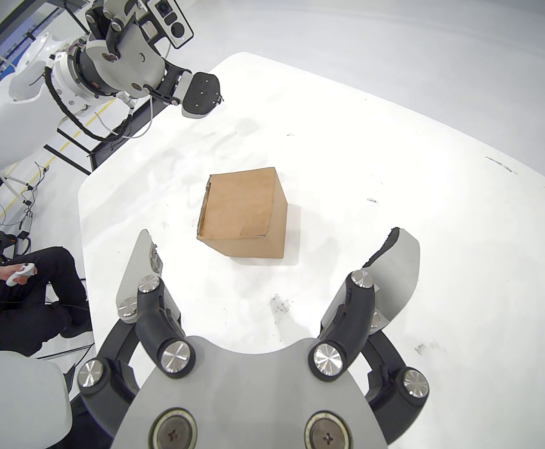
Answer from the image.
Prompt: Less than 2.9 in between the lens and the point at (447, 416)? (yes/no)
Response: no

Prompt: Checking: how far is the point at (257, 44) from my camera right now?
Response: It's 1887 mm away.

